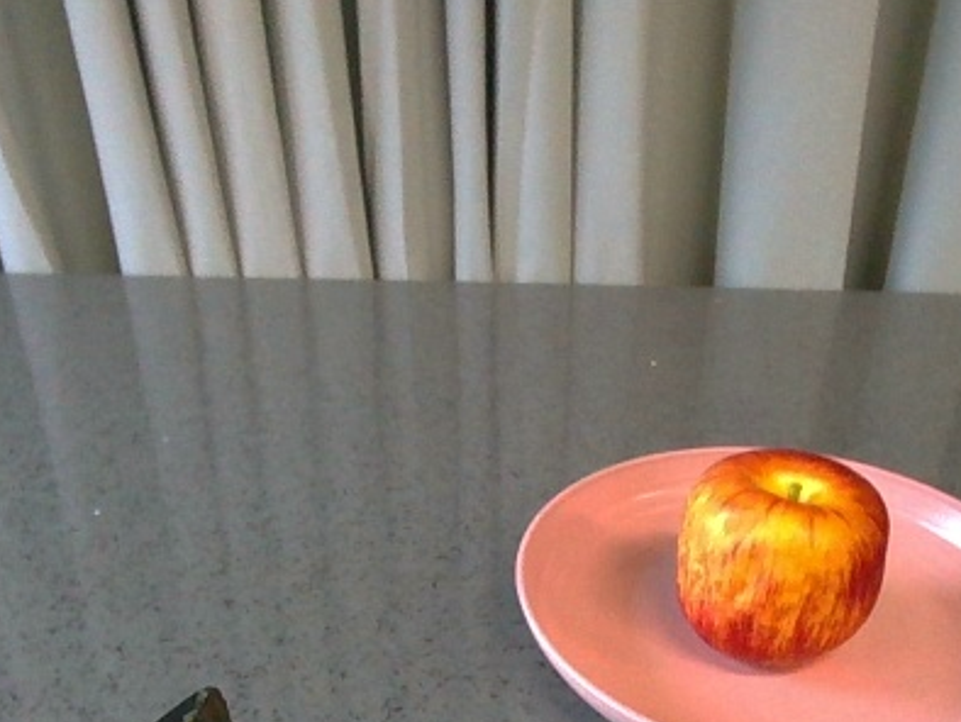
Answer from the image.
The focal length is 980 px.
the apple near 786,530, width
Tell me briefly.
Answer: Around 6.7cm, I'd say.
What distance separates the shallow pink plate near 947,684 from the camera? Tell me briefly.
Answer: I'd say 33.0cm.
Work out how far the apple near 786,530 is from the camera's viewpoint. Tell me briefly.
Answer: Its depth is about 30.0cm.
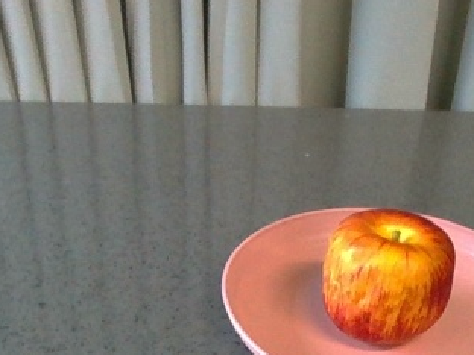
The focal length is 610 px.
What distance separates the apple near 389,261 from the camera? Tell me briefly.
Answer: I'd say 29.8cm.
